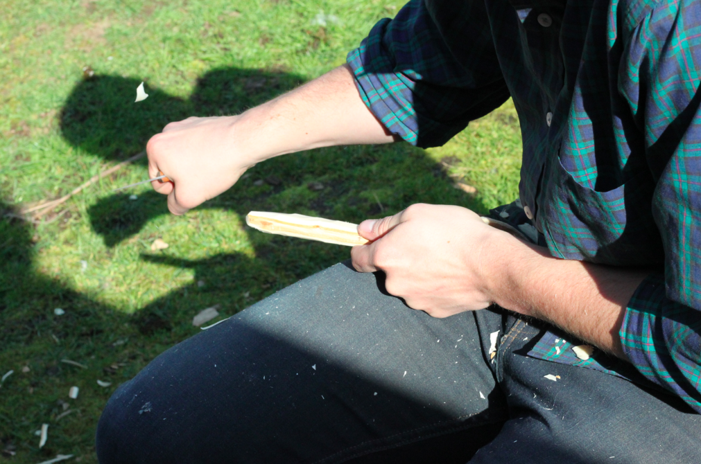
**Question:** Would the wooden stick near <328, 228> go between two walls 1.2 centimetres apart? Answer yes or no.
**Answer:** no

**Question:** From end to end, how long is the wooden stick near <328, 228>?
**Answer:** 27.0 centimetres

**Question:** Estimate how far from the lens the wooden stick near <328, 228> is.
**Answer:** 88.6 centimetres

